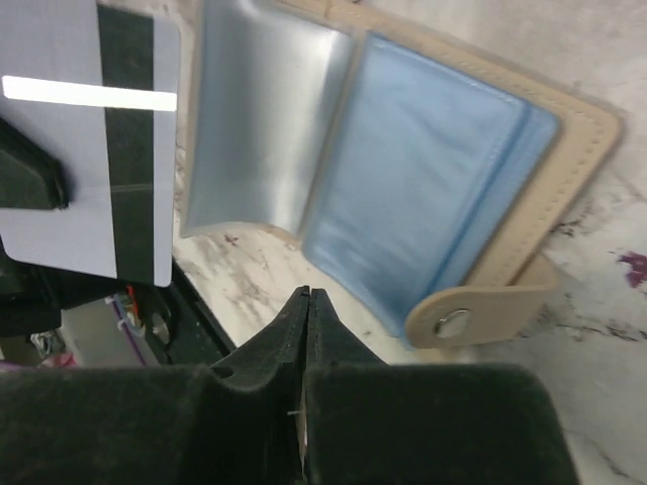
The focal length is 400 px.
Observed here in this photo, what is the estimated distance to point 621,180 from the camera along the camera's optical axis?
3.91 inches

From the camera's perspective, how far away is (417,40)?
0.414ft

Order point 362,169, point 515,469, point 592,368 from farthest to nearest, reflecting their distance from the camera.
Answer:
point 362,169, point 592,368, point 515,469

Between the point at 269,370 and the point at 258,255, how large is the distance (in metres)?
0.16

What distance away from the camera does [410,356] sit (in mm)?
166

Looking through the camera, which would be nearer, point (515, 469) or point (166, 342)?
point (515, 469)

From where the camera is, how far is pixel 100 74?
98mm

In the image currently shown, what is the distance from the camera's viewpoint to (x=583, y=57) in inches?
3.85

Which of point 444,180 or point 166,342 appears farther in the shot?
point 166,342

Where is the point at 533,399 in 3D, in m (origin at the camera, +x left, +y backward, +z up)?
(-0.017, -0.031, -0.012)

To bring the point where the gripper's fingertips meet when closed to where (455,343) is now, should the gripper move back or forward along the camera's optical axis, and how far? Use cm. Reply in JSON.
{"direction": "back", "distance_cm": 4.7}

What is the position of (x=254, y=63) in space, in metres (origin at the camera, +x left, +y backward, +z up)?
(0.026, -0.142, 0.066)

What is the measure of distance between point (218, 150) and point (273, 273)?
8.8 cm

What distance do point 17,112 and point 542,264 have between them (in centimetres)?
15.2

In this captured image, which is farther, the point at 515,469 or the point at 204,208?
the point at 204,208

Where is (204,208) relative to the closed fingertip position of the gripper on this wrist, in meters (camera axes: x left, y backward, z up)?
(0.044, -0.012, 0.034)

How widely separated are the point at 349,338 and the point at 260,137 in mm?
95

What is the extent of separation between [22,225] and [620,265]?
0.17 m

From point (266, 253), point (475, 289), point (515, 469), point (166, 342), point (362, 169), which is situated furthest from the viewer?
point (166, 342)

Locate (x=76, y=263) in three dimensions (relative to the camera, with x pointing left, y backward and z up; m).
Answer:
(0.083, -0.129, -0.006)

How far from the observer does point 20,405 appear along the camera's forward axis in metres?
0.03

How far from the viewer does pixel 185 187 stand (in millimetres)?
154

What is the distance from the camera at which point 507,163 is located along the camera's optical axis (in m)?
0.11

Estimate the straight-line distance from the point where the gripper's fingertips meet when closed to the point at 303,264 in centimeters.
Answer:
5.2

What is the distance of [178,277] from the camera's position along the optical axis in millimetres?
323

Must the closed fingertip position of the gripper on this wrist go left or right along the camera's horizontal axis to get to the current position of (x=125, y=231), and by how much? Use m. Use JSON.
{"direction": "left", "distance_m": 0.057}

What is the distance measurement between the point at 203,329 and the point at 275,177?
186 millimetres
